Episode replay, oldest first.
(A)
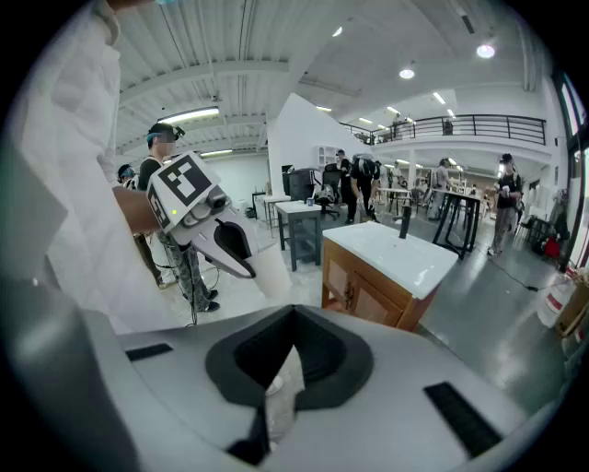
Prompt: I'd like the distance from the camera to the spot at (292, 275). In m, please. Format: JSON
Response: {"answer_m": 1.62}

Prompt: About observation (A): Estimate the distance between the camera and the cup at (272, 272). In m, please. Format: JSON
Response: {"answer_m": 0.21}

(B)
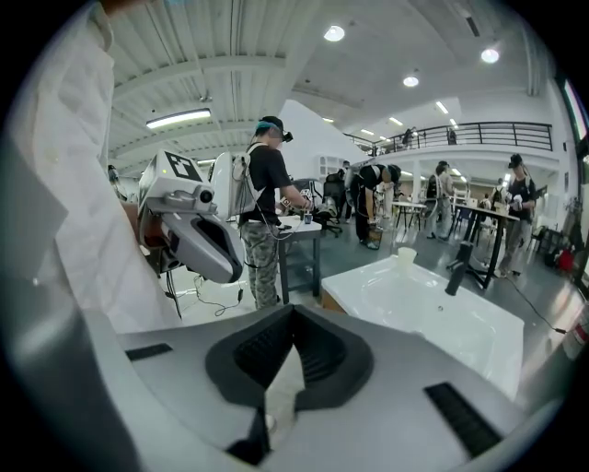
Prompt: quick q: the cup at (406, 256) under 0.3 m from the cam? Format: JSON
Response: {"answer": false}

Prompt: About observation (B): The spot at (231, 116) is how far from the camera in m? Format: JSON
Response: {"answer_m": 2.20}

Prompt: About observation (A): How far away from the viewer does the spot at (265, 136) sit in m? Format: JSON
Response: {"answer_m": 3.71}

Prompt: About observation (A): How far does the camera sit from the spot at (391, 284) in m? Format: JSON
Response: {"answer_m": 0.41}

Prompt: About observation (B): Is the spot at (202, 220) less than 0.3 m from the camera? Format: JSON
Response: {"answer": true}

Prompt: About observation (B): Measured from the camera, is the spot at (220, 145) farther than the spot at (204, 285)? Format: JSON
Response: {"answer": true}

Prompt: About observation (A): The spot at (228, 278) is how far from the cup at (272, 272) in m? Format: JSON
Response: {"answer_m": 1.69}

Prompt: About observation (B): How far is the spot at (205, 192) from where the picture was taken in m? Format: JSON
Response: {"answer_m": 0.16}

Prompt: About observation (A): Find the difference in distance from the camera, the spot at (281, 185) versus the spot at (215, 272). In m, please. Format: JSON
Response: {"answer_m": 1.39}

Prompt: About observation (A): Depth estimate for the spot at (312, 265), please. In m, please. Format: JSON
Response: {"answer_m": 1.76}

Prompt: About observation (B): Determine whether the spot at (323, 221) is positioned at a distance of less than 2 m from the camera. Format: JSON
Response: {"answer": false}

